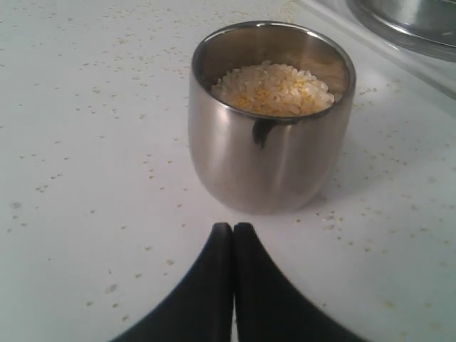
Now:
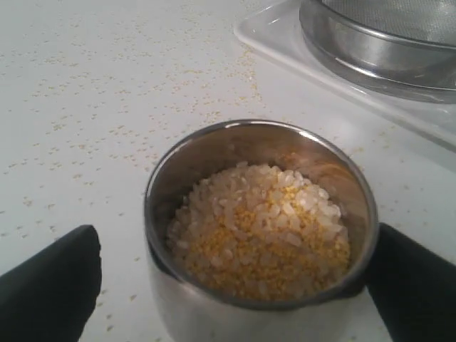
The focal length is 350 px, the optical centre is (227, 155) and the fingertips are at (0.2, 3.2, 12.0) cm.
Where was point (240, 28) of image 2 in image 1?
out of view
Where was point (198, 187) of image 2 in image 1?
[230, 73]
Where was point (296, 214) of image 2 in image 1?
[300, 96]
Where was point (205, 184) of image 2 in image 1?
[235, 71]
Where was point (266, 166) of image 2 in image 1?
[285, 65]
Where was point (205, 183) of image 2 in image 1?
[236, 71]
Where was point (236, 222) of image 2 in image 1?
[254, 96]
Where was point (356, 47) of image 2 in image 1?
[389, 2]
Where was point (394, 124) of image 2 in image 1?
[412, 75]
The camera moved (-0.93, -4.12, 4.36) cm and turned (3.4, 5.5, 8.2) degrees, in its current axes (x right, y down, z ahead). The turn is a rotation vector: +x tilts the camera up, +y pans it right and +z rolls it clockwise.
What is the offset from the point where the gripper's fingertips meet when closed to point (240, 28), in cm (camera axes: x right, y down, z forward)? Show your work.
In image 1: out of view, so can't triangulate
Estimated depth ≈ 31.6 cm
Right of the camera ≈ 1.2 cm
Down from the camera ≈ -11.3 cm
Offset = (right, down, depth) - fingertips = (1.2, -11.3, 31.6) - (0.2, 3.2, 12.0) = (1.0, -14.5, 19.6) cm
Between the fingers? no
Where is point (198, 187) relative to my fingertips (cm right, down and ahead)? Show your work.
In image 1: (230, 73)
Lens distortion: small
Without the rotation = (230, 73) rotated by (-3.4, -5.5, -8.2) degrees = (186, 97)
Parallax in y = 97 - 187 = -90 px
Pixels from centre = 97 - 155 = -58 px
Depth = (focal length * move down - pixels from centre * move ahead) / parallax = (350 * (-4.12) - (-58) * 4.36) / (-90) = (-1442 - (-252.88)) / (-90) = -1189.12 / (-90) = 13.2 cm
Right of the camera = (x - centre x) * depth / focal length = (198 - 227) * 13.2 / 350 = -1.1 cm
Down from the camera = (y - centre y) * depth / focal length = (187 - 155) * 13.2 / 350 = 1.2 cm
Offset = (right, down, depth) - fingertips = (-1.1, 1.2, 13.2) - (0.2, 3.2, 12.0) = (-1.3, -2.0, 1.2) cm
Between the fingers? no
